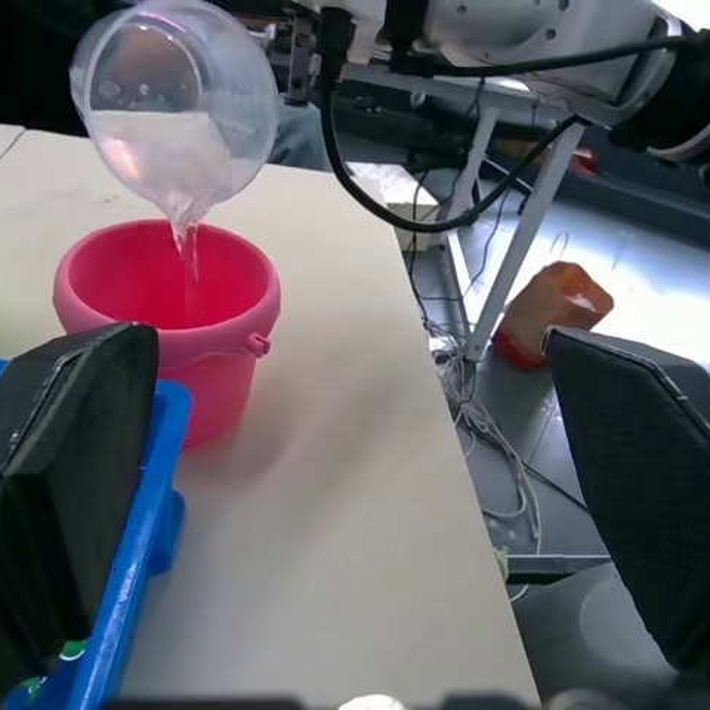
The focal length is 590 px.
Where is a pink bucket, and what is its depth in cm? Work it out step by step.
Position in the image: (124, 272)
Edges: (100, 231), (252, 376)
Size in pixels = sqrt((252 - 100)^2 + (376 - 231)^2) = 210 px
Physical size ≈ 11.0 cm
Distance = focal length * physical size / size in pixels = 590 * 11.0 / 210 = 30.9 cm
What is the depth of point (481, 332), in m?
1.469
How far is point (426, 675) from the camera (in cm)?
25.1
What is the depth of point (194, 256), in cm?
32.2
